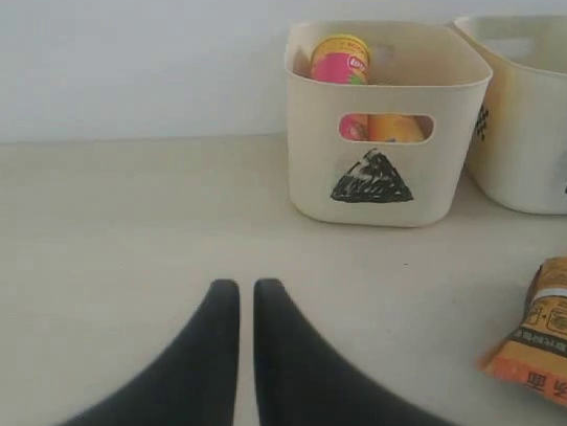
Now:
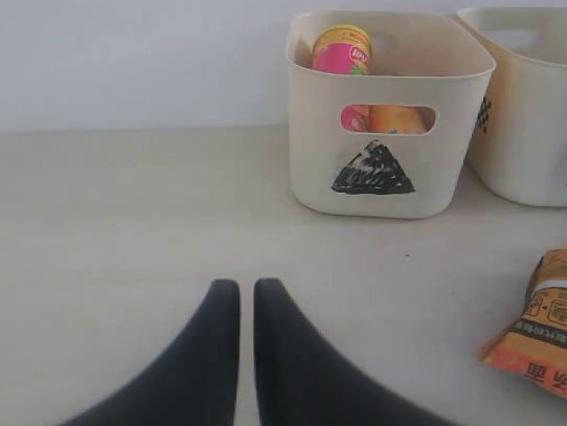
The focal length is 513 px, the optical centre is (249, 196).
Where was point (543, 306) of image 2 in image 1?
[542, 314]
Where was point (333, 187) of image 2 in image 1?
[332, 196]
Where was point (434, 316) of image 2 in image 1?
[434, 325]
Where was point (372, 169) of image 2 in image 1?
[371, 177]
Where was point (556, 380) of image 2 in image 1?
[556, 389]
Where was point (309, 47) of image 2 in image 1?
[307, 57]
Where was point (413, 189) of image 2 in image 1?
[412, 198]
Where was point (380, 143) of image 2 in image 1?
[378, 152]
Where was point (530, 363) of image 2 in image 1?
[531, 372]
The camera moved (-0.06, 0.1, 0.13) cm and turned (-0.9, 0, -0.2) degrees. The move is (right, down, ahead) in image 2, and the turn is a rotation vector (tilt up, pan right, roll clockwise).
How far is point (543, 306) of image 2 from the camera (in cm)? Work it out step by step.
Same point in image 1: (542, 314)
Lens distortion: small
Corrected for the turn = (542, 314) rotated by (0.9, 0, 0.2) degrees = (541, 307)
Disparity in x = 541 - 543 = -2 px, too small to triangulate
Estimated depth ~ 33.4 cm
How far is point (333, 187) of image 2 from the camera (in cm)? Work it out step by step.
Same point in image 1: (332, 196)
Lens distortion: small
Corrected for the turn = (332, 196) rotated by (0.9, 0, 0.2) degrees = (332, 188)
Disparity in x = 332 - 333 = -1 px, too small to triangulate
Estimated depth ~ 48.3 cm
